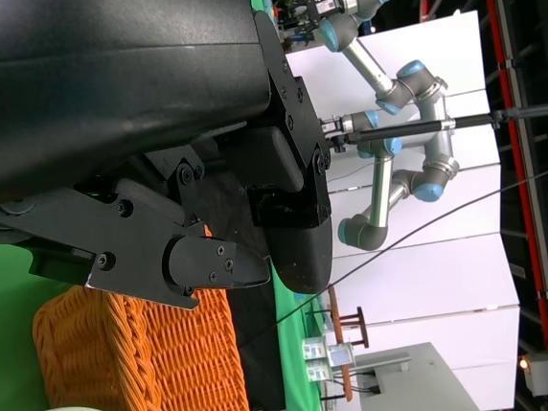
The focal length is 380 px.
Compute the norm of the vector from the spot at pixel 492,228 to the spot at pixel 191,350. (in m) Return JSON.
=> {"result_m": 2.08}
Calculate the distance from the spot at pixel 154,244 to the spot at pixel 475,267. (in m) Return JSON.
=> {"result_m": 2.24}
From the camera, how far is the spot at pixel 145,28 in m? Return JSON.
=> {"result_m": 0.07}
